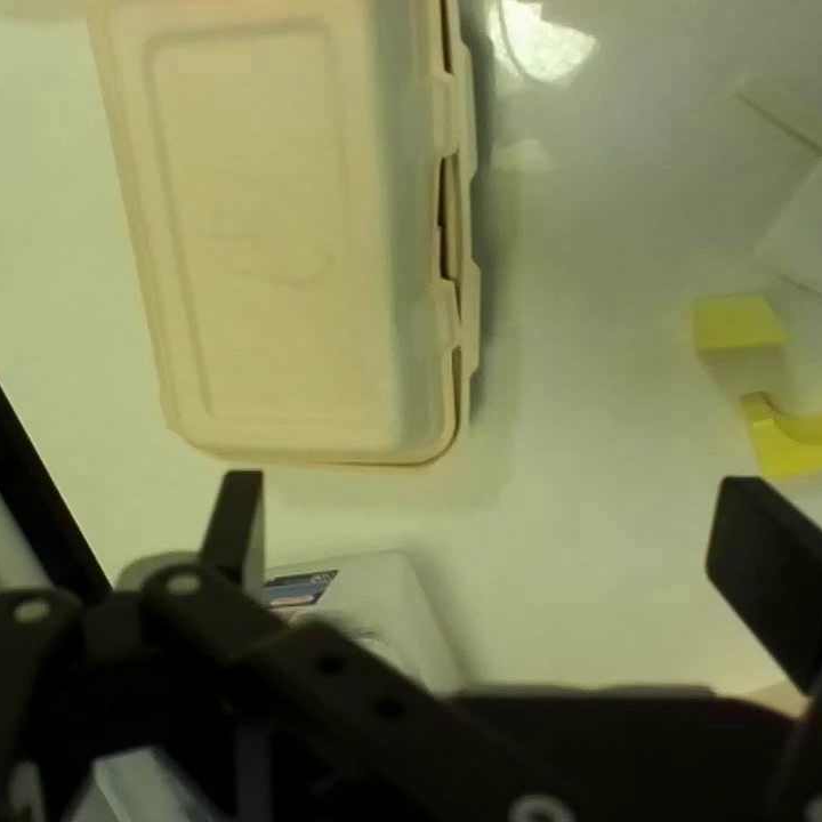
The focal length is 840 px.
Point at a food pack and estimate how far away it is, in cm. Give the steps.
Pixel: (279, 228)
Edges: (130, 233), (473, 233)
Span in the image = 473 − 130 = 343 px
True span ≈ 14.5 cm
Distance from the camera = focal length × true span ÷ span in the image = 840 × 14.5 ÷ 343 = 35.5 cm
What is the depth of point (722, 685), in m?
0.465
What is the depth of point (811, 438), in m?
0.375
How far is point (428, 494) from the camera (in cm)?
46.1
